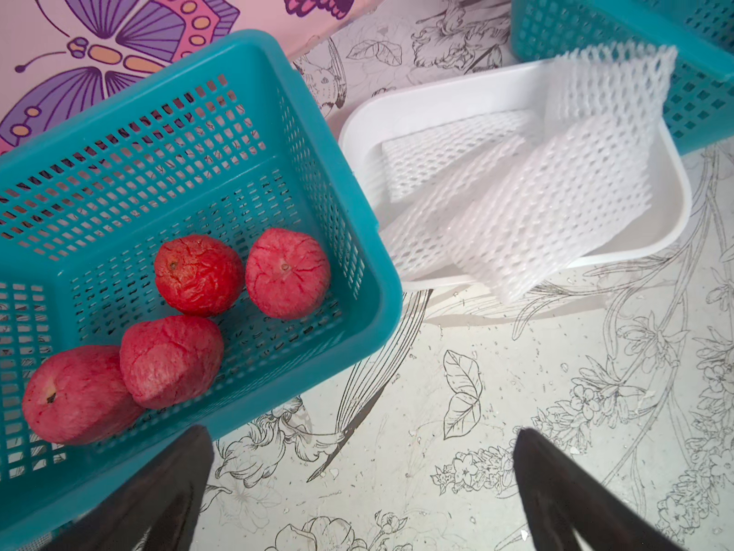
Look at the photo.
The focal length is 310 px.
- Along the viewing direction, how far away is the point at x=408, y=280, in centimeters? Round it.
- 23 cm
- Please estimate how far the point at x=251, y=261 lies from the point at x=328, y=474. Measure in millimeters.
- 175 mm
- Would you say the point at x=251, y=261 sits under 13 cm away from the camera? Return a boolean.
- False
